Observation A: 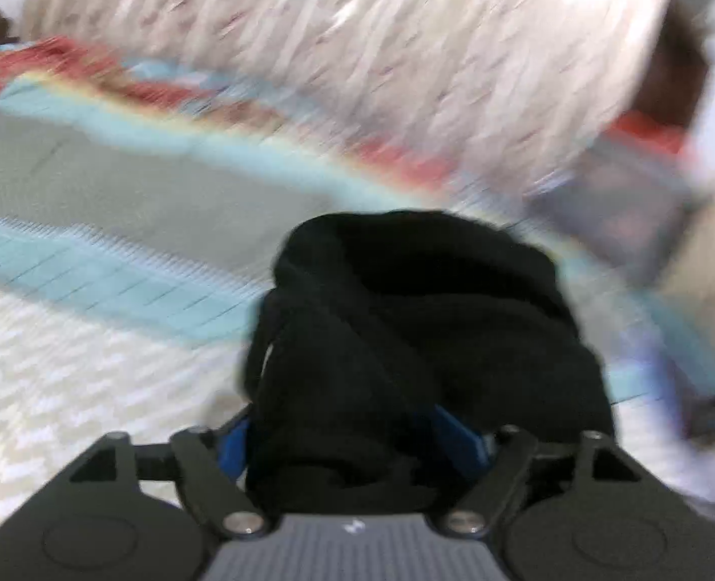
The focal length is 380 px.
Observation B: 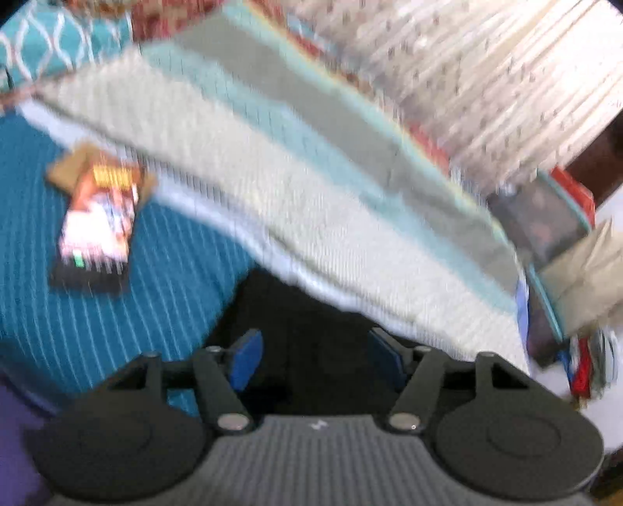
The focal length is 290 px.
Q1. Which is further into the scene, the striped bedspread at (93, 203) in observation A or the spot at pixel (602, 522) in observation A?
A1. The striped bedspread at (93, 203) in observation A

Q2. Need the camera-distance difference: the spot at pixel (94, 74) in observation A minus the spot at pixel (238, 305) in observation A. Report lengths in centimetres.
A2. 21.6 centimetres

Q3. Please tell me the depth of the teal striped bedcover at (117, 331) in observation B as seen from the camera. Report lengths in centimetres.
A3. 17.8 centimetres

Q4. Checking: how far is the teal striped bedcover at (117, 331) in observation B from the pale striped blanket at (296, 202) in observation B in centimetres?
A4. 31.1 centimetres

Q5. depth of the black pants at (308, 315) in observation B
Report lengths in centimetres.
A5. 30.1 centimetres

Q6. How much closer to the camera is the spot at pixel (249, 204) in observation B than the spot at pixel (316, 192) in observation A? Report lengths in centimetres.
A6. 17.3 centimetres

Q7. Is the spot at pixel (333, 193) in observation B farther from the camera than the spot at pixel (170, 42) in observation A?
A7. No

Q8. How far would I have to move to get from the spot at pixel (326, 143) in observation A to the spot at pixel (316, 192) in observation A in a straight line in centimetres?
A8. 20.1 centimetres

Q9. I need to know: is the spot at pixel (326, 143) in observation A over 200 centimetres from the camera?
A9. No

